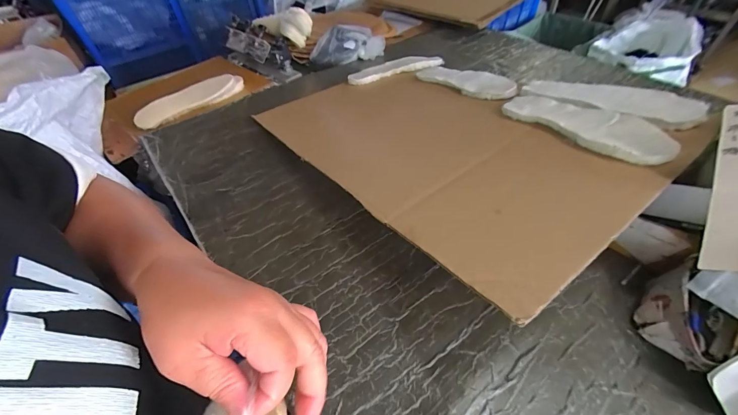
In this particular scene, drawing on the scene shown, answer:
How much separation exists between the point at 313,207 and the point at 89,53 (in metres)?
2.499

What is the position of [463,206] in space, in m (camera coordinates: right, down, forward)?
(0.137, -0.001, 0.458)

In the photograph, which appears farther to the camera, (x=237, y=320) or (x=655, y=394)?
(x=655, y=394)

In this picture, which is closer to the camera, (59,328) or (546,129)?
(59,328)

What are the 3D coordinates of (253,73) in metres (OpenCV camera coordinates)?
(-0.382, -0.444, 1.051)

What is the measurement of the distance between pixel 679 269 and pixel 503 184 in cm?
26.5

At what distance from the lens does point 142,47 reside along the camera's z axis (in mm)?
2164

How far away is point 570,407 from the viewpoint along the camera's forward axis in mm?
382

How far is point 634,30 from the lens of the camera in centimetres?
127.5

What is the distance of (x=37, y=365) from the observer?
0.510 ft

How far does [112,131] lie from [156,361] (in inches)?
36.31

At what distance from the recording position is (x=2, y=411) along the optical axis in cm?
14.0

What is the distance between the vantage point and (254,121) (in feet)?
2.707

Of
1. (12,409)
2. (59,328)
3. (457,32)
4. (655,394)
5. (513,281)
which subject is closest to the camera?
(12,409)

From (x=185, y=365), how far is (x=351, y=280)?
340 millimetres

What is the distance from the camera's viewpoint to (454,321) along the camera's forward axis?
462 mm

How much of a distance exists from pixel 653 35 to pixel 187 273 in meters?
1.812

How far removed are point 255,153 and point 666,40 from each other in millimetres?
1656

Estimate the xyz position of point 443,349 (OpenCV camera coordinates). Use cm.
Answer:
(10.3, 19.5, 43.4)

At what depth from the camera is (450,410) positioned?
0.382 metres

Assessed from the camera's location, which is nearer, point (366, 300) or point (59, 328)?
point (59, 328)

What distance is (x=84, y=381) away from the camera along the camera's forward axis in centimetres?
16.8

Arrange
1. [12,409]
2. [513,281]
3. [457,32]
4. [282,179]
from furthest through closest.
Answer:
[457,32] > [282,179] > [513,281] > [12,409]
